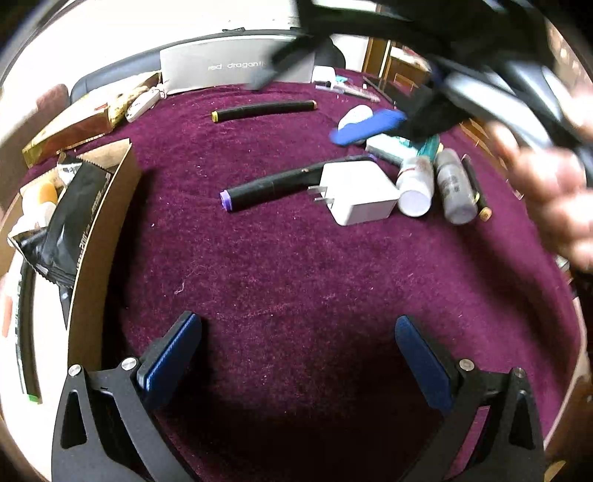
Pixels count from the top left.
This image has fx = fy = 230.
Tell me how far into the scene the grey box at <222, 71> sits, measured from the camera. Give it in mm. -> The depth is 297 millimeters.
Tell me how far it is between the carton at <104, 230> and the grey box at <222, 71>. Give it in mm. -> About 364 millimeters.
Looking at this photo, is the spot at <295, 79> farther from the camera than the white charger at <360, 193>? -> Yes.
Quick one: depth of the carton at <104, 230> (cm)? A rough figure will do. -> I'd estimate 11 centimeters.
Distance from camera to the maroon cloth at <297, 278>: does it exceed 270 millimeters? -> No.
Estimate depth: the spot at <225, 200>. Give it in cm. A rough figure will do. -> Approximately 15 centimeters.
